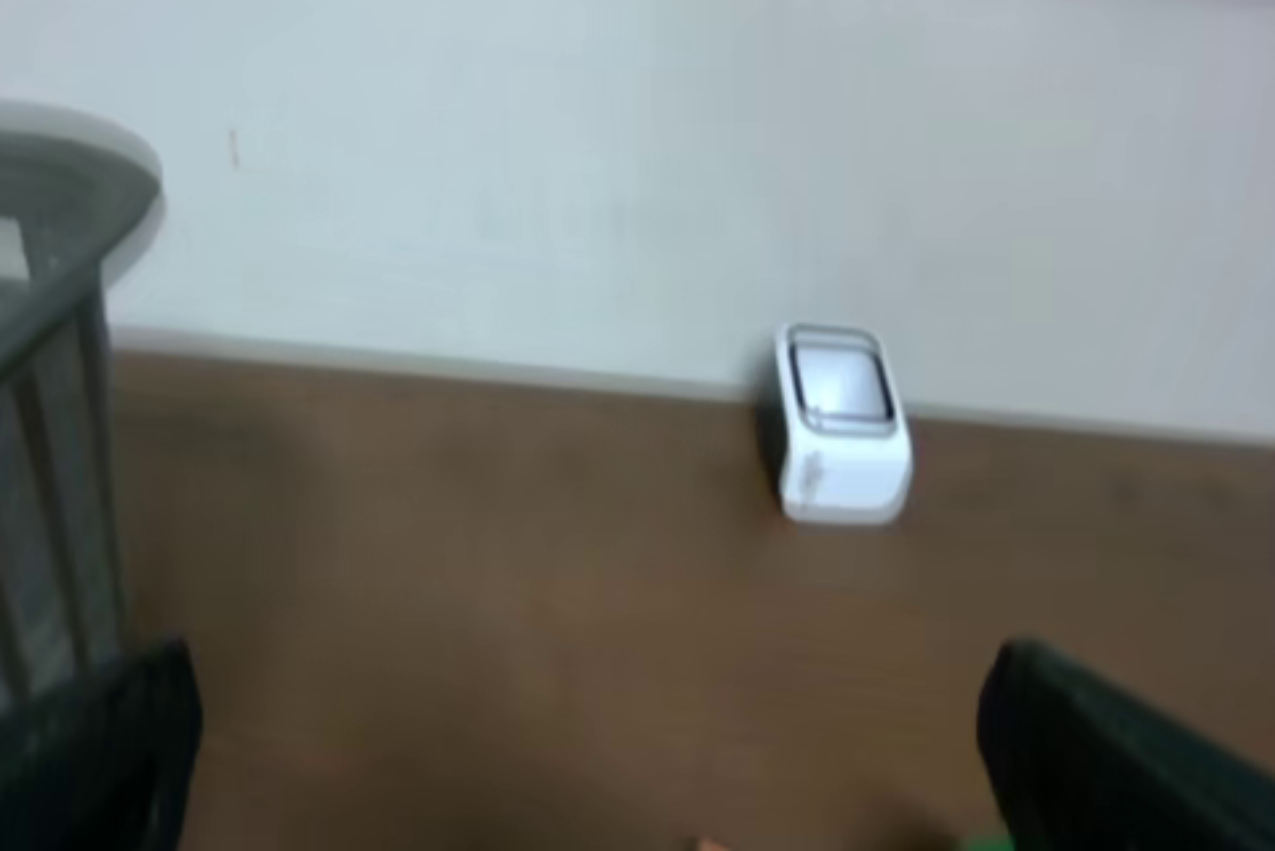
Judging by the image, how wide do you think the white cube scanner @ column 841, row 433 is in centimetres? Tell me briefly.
Approximately 8.9 cm.
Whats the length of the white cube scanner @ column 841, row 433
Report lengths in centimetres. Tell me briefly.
I make the white cube scanner @ column 841, row 433 about 13.7 cm.
